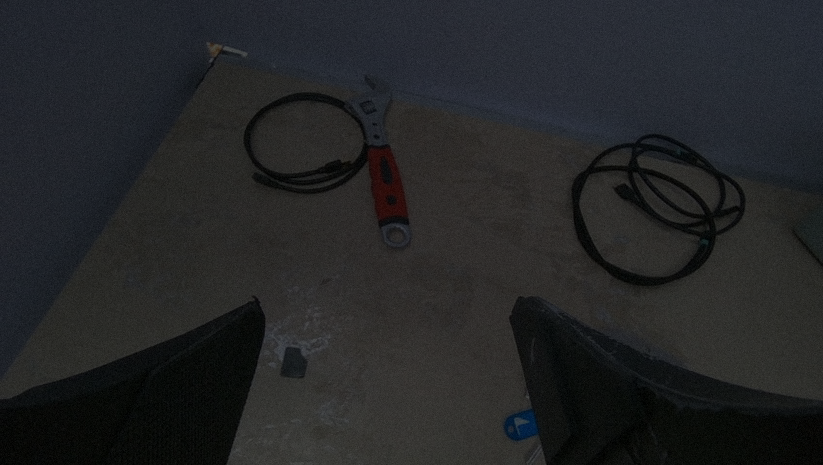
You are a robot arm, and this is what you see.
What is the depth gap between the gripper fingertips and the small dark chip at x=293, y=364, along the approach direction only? 8.9 centimetres
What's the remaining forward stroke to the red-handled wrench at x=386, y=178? 28.7 centimetres
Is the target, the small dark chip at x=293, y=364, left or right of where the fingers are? left
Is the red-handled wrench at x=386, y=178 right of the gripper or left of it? left
